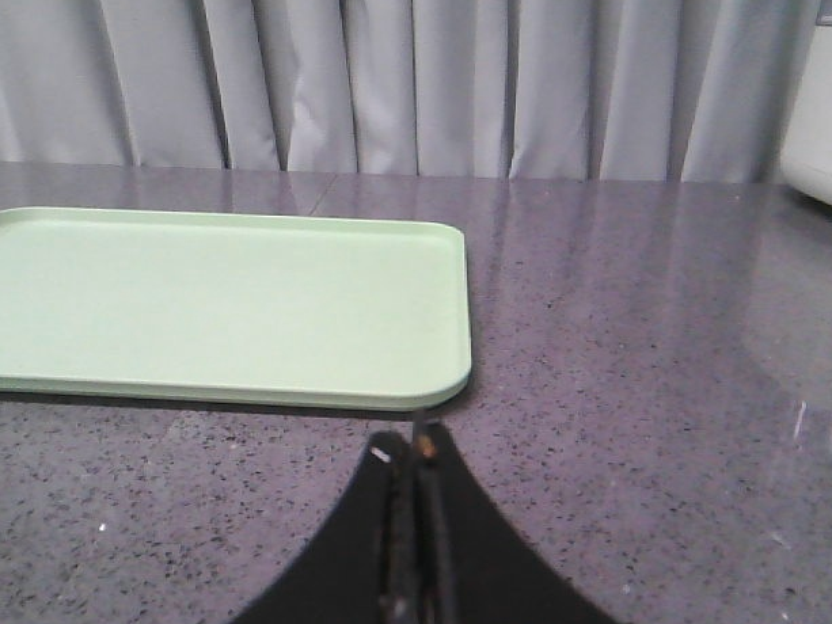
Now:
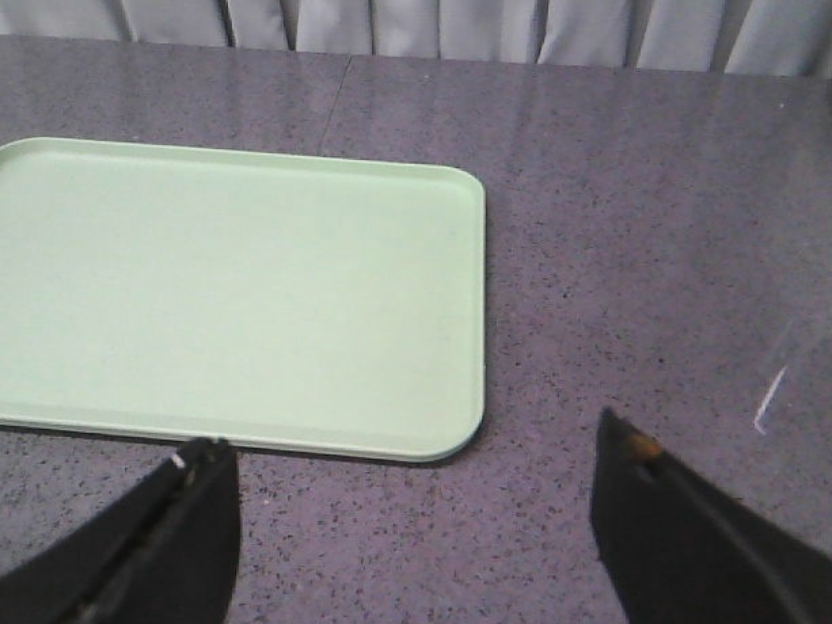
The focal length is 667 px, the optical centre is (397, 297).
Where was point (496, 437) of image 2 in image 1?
[486, 398]
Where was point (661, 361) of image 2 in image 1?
[653, 347]
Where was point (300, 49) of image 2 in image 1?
[291, 169]
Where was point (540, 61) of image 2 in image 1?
[511, 175]
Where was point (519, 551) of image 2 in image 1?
[517, 481]
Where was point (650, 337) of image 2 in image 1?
[640, 331]
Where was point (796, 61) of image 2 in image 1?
[744, 173]
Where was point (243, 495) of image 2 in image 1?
[208, 443]
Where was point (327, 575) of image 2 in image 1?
[300, 503]
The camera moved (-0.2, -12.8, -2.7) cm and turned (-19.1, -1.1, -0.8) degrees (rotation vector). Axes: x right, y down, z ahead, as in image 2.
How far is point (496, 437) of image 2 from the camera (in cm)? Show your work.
Same point in image 1: (486, 398)
Lens distortion: small
Without the rotation = (486, 398) rotated by (19.1, 1.1, 0.8) degrees = (500, 175)
Parallax in y = 175 − 437 = -262 px
Pixels from centre = 175 − 297 = -122 px
Depth = (focal length × move down − pixels from centre × move ahead) / parallax = (667 × (-12.8) − (-122) × (-2.7)) / (-262) = (-8537.6 − 329.4) / (-262) = -8867 / (-262) = 33.8 cm
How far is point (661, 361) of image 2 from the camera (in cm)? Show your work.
Same point in image 1: (653, 347)
Lens distortion: small
Without the rotation = (653, 347) rotated by (19.1, 1.1, 0.8) degrees = (677, 124)
Parallax in y = 124 − 361 = -237 px
Pixels from centre = 124 − 297 = -173 px
Depth = (focal length × move down − pixels from centre × move ahead) / parallax = (667 × (-12.8) − (-173) × (-2.7)) / (-237) = (-8537.6 − 467.1) / (-237) = -9004.7 / (-237) = 38.0 cm
